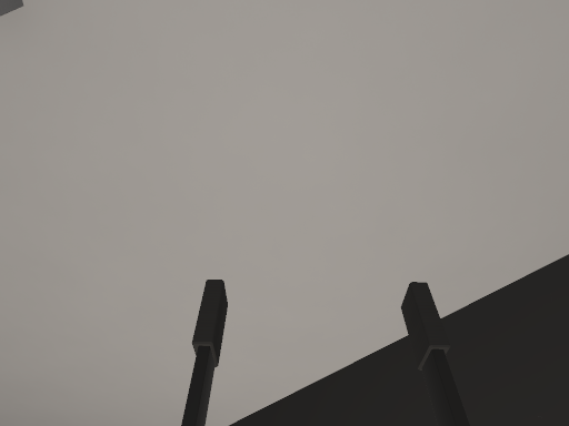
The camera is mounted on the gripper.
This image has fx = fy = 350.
Query: Which one is less deep in the scene, the spot at (232,61) or the spot at (101,165)?
Result: The spot at (232,61).
Query: How much distance separates the camera from the spot at (339,281)? No need to be exact.
Result: 0.28 metres.
Query: How far off is the spot at (358,232) from whoever took this picture? No need to be exact.
Result: 0.24 metres.
